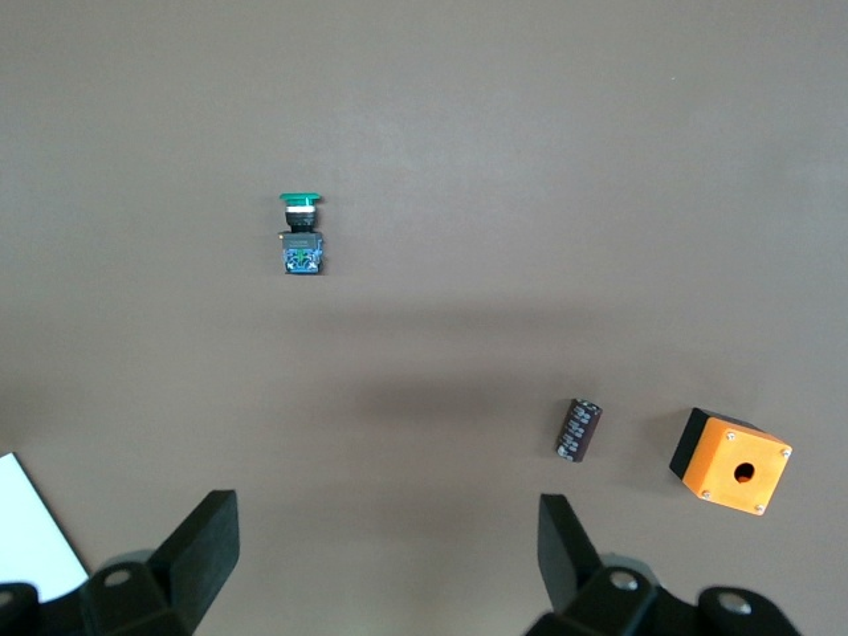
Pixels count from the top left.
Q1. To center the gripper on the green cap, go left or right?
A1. left

